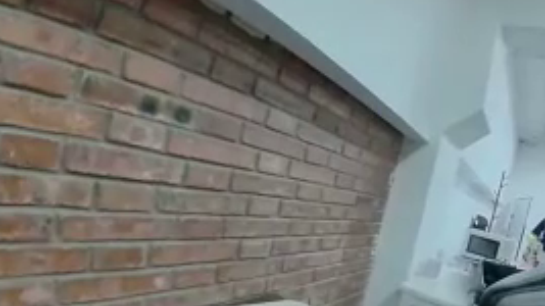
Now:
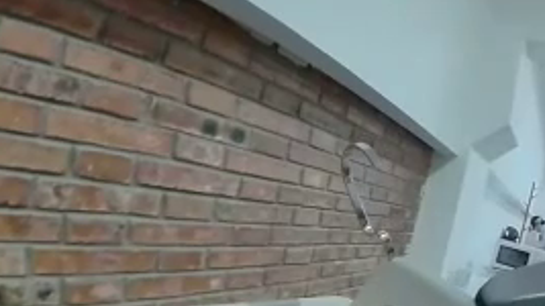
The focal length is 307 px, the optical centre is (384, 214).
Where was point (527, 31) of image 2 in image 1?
[503, 15]
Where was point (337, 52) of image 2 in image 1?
[297, 21]
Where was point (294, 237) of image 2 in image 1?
[250, 229]
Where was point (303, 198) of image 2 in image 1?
[259, 186]
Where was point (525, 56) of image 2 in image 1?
[500, 41]
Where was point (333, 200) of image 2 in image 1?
[294, 188]
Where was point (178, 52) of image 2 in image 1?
[114, 18]
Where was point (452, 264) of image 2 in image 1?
[422, 254]
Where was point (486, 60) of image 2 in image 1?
[460, 43]
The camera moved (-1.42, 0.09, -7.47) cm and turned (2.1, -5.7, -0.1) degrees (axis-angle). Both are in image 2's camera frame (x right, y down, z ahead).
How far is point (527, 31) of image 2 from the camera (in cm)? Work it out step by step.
Same point in image 1: (503, 15)
Lens distortion: too large to triangulate
Depth by eye: about 142.8 cm
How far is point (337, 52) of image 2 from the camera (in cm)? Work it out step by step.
Same point in image 1: (297, 21)
Lens distortion: too large to triangulate
Depth by eye: about 67.9 cm
